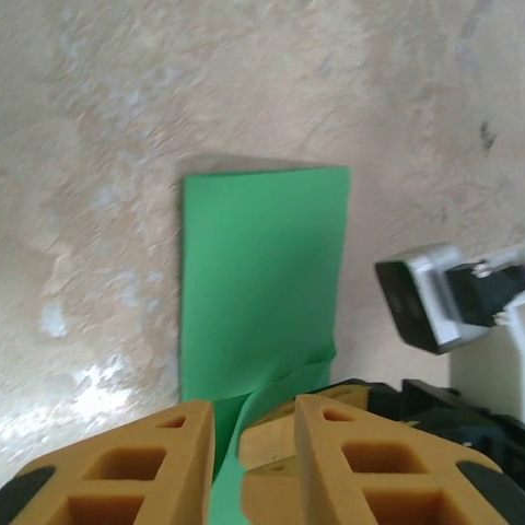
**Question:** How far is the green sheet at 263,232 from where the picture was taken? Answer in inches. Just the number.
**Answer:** 6.9

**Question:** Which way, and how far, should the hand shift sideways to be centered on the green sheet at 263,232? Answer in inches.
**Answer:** 0.2 to the right

